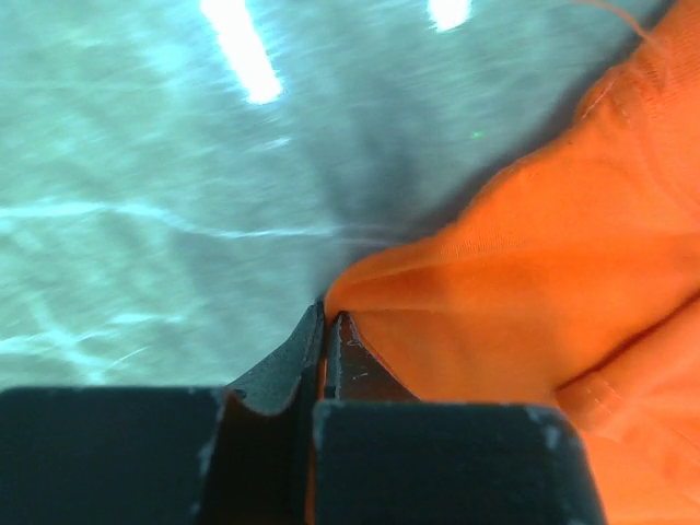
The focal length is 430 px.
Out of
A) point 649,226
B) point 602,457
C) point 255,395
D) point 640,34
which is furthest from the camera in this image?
point 602,457

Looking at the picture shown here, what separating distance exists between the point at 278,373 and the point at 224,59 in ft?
0.27

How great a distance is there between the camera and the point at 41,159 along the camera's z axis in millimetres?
128

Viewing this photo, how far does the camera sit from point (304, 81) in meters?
0.11

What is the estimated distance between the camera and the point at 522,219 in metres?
0.13

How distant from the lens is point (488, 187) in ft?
0.41

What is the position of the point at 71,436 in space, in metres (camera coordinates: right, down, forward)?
(-0.021, 0.013, 0.032)

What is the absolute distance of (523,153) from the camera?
12.1 centimetres

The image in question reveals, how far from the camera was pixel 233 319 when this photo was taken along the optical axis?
157mm

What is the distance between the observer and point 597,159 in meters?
0.12

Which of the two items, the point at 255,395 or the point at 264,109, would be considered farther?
the point at 264,109

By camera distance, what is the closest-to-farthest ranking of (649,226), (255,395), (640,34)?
(255,395) < (640,34) < (649,226)

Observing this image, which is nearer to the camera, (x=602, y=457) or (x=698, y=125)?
(x=698, y=125)

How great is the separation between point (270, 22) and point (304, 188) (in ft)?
0.15

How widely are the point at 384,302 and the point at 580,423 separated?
89 millimetres

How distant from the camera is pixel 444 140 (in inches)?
4.74

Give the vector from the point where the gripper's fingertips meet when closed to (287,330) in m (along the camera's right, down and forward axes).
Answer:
(-0.017, 0.007, 0.009)

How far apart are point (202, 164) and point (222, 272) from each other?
38 mm

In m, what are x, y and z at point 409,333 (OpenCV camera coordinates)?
(0.021, 0.024, 0.151)

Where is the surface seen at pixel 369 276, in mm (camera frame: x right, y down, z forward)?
(7, 4, 139)

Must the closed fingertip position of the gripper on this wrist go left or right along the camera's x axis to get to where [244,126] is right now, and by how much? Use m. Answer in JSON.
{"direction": "left", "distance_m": 0.024}

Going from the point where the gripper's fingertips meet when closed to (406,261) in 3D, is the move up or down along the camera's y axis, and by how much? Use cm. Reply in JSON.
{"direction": "up", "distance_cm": 1.9}

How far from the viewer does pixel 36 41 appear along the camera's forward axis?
0.366ft

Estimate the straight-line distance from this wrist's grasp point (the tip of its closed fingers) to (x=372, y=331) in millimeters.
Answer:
15

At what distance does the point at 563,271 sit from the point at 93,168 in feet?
0.49

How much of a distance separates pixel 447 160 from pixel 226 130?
0.209 feet

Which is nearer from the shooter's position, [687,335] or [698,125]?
[698,125]
